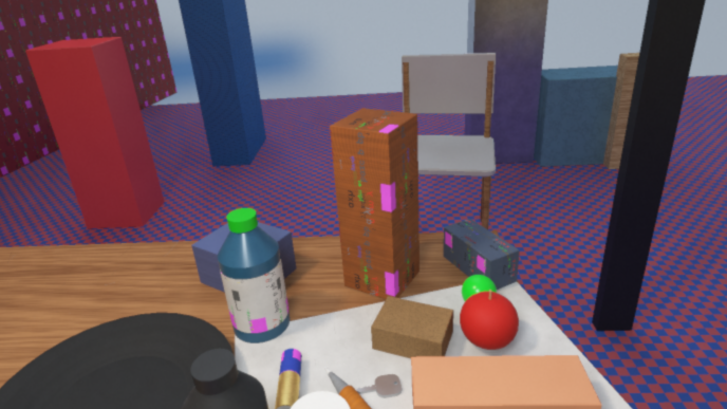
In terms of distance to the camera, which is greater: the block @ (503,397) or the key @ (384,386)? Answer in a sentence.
Of the pair the block @ (503,397) and the key @ (384,386), the one farther out is the key.

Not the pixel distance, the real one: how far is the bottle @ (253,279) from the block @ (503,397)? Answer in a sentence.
The distance separating the bottle @ (253,279) and the block @ (503,397) is roughly 10.3 inches.

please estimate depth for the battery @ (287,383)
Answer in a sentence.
The distance between the camera and the battery @ (287,383) comes out to 18.3 inches.

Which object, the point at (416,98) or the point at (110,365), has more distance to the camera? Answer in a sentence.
Of the point at (416,98) and the point at (110,365), the one sitting further away is the point at (416,98).

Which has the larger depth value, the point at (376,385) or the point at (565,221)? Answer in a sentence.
Out of the point at (376,385) and the point at (565,221), the one further from the camera is the point at (565,221).

